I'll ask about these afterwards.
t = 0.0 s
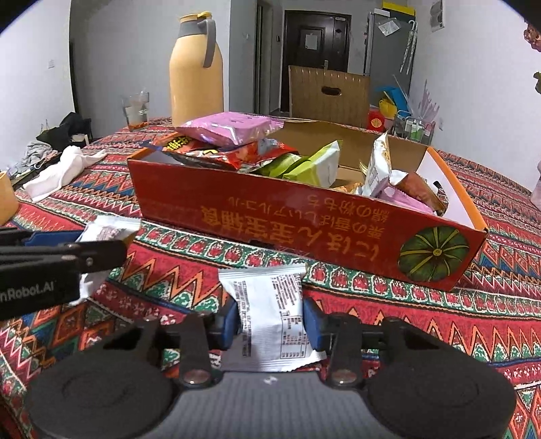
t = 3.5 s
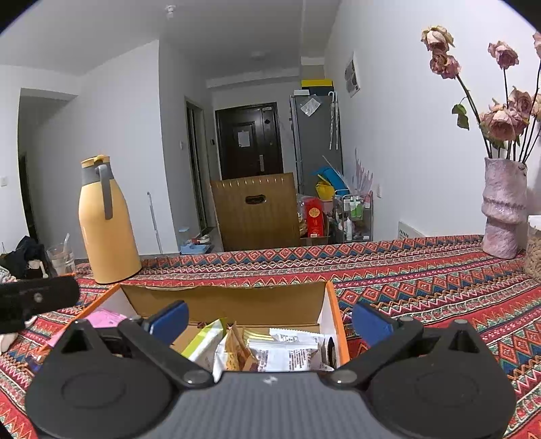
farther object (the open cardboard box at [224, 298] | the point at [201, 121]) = The point at [201, 121].
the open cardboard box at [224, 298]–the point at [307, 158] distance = 276 centimetres.
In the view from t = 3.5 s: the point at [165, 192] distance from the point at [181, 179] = 44 centimetres.
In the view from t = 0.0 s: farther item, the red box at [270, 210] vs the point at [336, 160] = The point at [336, 160].
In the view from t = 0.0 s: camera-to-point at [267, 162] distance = 25 centimetres.
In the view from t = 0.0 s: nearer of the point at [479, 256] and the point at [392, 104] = The point at [479, 256].
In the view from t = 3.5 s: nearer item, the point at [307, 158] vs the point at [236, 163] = The point at [307, 158].
